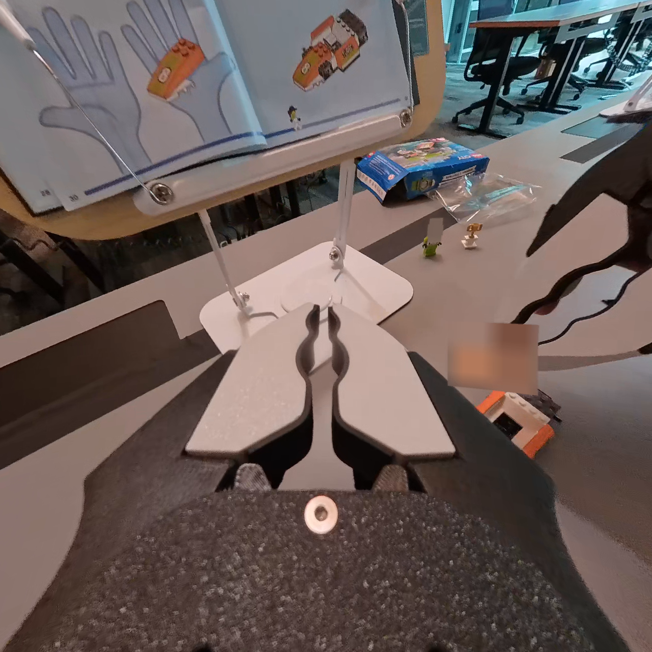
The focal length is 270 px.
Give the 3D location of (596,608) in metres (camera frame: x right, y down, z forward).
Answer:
(0.042, 0.044, 0.042)

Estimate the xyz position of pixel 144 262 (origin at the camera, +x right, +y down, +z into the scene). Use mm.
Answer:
(-1139, -399, 1714)

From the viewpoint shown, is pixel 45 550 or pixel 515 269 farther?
pixel 515 269

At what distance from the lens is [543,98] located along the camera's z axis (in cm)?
296.8

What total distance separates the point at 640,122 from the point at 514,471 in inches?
43.72

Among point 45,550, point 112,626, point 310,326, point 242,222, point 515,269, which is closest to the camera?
point 112,626

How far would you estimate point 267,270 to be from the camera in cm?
38.4

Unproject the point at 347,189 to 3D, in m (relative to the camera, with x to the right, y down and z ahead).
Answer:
(0.022, -0.140, 0.280)

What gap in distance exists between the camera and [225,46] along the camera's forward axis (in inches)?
6.07

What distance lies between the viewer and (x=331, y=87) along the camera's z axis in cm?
19.7

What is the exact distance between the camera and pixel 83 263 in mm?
1497

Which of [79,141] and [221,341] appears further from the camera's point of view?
[221,341]

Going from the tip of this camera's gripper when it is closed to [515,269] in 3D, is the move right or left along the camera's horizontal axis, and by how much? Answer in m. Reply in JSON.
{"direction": "right", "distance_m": 0.241}

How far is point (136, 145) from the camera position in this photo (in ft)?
0.489

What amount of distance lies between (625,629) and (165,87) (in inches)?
15.09

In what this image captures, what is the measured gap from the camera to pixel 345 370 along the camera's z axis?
8.7cm

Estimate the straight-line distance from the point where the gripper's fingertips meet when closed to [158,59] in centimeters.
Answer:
15.7

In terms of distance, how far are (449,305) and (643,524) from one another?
214 mm

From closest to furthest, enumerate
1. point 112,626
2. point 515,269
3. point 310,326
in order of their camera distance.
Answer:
1. point 112,626
2. point 310,326
3. point 515,269

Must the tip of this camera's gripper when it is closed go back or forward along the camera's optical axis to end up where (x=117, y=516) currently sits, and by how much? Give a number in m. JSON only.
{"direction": "back", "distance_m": 0.092}

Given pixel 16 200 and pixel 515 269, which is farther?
pixel 515 269

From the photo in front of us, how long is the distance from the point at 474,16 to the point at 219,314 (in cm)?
706.5

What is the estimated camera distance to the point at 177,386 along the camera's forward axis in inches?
10.71

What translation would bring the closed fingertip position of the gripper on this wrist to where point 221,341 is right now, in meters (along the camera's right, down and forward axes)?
(-0.113, 0.026, 0.157)

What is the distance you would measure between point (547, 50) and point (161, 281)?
485.3 cm

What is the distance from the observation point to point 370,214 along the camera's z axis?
46.4 cm

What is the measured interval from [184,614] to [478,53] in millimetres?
3901
